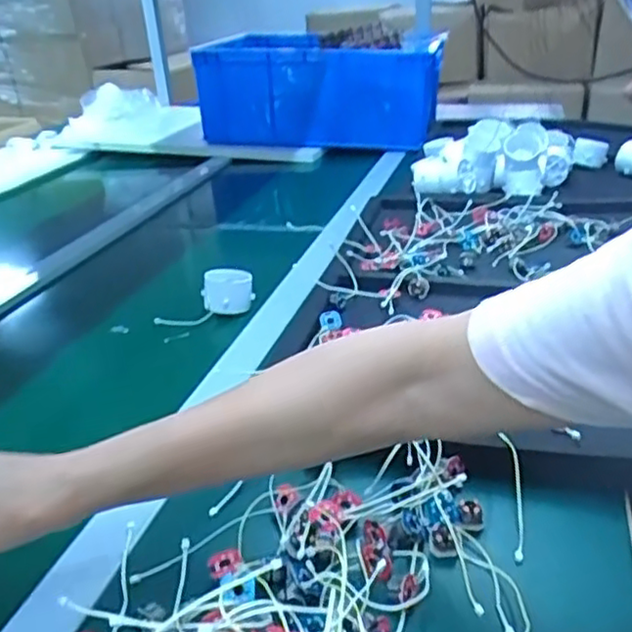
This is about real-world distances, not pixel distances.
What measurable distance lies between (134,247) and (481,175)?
53.3 cm

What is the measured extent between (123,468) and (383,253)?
50.7cm

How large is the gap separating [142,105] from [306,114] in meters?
0.434

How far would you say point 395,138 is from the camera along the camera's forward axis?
1316mm

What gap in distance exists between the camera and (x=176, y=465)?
1.170ft

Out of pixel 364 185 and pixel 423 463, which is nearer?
pixel 423 463

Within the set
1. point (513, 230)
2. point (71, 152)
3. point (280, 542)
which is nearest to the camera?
point (280, 542)

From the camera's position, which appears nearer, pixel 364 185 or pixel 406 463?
pixel 406 463

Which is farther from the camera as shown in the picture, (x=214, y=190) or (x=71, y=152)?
(x=71, y=152)

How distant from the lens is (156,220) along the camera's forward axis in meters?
1.084

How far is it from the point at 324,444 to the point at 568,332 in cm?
15.1

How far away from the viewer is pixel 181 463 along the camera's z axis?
1.172 ft

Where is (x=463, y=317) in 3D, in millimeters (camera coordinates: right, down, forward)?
(80, 1, 361)

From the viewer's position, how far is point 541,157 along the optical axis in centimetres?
97.1

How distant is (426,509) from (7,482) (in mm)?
243

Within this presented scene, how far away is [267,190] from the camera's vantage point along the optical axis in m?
1.126

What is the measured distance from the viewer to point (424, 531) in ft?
1.349

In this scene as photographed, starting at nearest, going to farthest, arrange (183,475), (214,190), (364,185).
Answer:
(183,475) < (364,185) < (214,190)

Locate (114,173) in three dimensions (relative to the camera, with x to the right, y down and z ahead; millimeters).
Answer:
(-443, -314, 1470)

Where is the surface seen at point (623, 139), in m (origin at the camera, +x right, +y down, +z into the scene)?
(0.506, -0.290, 1.096)

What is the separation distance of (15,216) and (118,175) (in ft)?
0.783

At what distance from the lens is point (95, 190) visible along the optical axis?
1429mm

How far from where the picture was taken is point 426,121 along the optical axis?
135.0 cm
